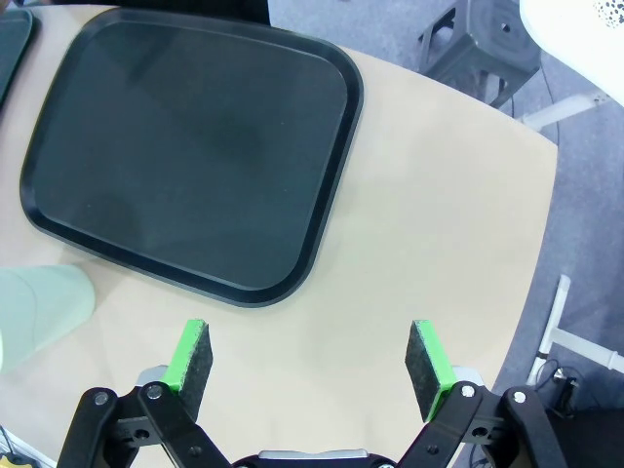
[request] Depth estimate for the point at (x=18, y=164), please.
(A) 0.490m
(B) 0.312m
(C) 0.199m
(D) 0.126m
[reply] (B)
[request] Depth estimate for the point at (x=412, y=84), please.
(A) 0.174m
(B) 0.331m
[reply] (B)
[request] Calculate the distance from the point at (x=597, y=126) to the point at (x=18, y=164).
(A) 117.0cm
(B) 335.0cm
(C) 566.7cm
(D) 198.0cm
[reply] (D)
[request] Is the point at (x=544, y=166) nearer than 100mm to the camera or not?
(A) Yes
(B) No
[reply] (B)
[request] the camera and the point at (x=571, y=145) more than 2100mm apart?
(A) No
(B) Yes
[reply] (A)
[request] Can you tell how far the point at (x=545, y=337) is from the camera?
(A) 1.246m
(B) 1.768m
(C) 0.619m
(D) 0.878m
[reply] (A)
